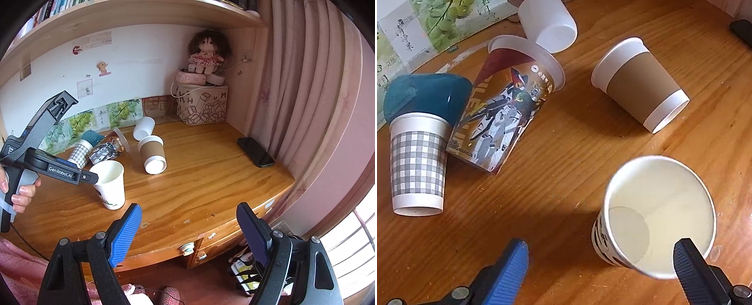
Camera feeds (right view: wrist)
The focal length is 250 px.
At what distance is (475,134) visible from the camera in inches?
7.72

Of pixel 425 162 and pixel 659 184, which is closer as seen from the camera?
pixel 659 184

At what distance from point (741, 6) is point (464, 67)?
1.762ft

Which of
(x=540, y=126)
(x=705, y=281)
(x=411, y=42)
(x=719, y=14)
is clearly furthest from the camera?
(x=719, y=14)

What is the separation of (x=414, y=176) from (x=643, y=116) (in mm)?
218

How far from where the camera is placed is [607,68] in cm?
22.7

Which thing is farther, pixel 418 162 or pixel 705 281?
pixel 418 162

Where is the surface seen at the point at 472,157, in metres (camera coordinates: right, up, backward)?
(-0.076, -0.003, -0.195)

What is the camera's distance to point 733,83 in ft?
0.939

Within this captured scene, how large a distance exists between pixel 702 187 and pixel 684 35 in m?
0.312

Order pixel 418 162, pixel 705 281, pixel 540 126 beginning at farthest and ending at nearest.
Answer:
pixel 540 126
pixel 418 162
pixel 705 281

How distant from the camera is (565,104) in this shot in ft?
0.908

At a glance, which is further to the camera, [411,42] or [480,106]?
[411,42]

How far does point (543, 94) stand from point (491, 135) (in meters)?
0.064

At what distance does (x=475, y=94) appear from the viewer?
205 mm

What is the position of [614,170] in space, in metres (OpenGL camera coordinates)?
(0.049, -0.018, -0.236)

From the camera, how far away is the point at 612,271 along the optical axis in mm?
193

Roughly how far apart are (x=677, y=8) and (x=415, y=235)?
54.1cm

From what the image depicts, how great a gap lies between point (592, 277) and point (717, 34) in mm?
431

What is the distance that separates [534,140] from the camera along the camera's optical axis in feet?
0.845

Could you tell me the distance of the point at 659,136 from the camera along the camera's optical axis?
25.1cm

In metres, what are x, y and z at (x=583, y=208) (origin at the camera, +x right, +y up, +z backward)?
(0.017, -0.051, -0.221)

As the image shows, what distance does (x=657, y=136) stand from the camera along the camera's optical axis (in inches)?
9.87
